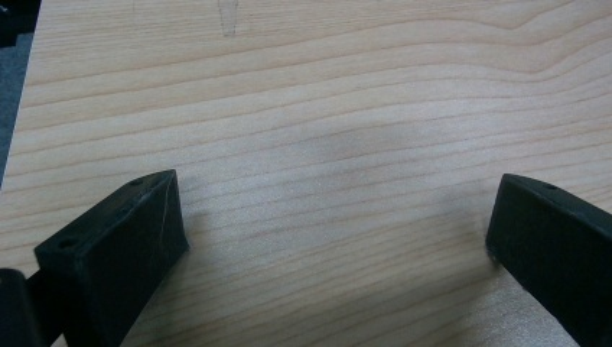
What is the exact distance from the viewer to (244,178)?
11.0cm

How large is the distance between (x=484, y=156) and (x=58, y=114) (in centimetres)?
16.2

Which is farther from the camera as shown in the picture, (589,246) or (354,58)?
(354,58)

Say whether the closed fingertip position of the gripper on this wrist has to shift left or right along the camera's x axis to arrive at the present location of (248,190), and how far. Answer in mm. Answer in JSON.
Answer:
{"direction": "left", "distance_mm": 29}

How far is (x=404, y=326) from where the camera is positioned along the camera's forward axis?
3.59 inches

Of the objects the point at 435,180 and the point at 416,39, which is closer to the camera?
the point at 435,180

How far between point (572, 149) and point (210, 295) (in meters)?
0.14

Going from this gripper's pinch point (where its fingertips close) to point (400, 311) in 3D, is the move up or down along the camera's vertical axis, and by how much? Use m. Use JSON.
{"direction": "down", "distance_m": 0.034}

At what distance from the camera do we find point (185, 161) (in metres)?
0.11

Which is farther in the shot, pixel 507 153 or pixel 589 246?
pixel 507 153

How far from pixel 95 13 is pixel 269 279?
14.3 cm

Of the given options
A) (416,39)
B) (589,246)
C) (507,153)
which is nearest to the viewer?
(589,246)

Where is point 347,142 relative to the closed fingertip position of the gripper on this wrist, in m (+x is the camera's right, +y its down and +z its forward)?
(0.005, -0.019, 0.002)

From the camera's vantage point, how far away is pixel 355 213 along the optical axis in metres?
0.10

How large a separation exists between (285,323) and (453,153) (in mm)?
81

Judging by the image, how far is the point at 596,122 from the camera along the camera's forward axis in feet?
0.39

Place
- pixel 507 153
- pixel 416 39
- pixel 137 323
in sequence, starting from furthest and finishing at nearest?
pixel 416 39 > pixel 507 153 > pixel 137 323

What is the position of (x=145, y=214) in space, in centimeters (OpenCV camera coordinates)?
(-3.6, 0.9, 6.9)

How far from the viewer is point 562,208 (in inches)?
2.57

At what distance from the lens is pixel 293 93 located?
125 millimetres

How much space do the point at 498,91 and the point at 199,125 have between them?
0.387 feet

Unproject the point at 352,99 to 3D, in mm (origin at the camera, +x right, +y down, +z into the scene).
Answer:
(18, -29, 123)

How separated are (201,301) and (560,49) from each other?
0.562 ft

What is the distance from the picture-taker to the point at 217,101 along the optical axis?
123 mm

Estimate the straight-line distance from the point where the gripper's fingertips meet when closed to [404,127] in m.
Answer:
0.04

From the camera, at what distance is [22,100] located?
0.12 meters

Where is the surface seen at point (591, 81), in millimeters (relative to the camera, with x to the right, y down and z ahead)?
(115, -37, 125)
